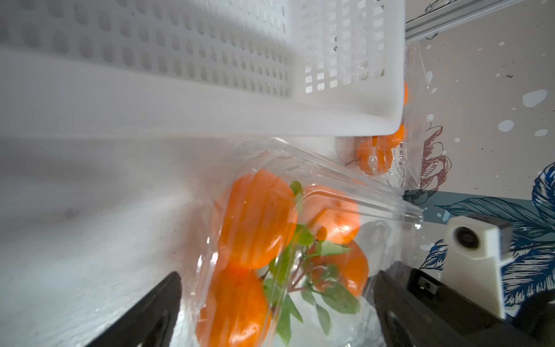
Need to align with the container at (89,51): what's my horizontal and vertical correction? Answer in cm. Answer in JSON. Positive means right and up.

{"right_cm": -10.7, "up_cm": 9.4}

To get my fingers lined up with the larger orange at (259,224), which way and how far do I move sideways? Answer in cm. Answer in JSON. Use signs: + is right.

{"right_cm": -1.2}

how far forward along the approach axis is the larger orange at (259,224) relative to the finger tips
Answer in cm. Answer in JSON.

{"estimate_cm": 3.9}

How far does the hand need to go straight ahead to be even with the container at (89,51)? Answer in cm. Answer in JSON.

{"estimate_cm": 6.6}

